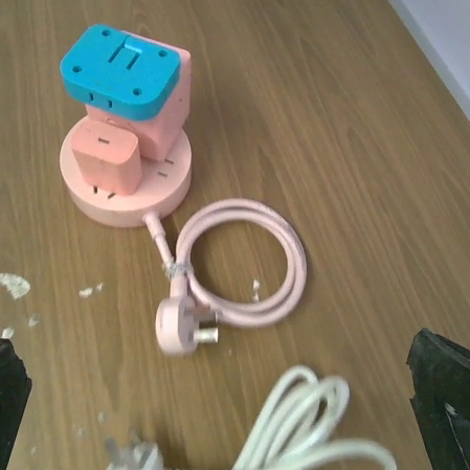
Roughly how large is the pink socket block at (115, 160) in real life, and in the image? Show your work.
Physical size ≈ 4.7 cm
Opposite edges: (71, 145), (141, 169)
Apparent size = √((141 - 71)² + (169 - 145)²) = 74 px
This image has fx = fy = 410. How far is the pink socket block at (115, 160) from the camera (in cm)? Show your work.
Distance = focal length × physical size / apparent size = 410 × 4.7 / 74 = 26.0 cm
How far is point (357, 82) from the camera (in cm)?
41.3
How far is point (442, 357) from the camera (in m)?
0.08
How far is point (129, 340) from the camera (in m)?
0.28
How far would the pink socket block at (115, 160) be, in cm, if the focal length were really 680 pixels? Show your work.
Distance = focal length × physical size / apparent size = 680 × 4.7 / 74 = 43.2 cm
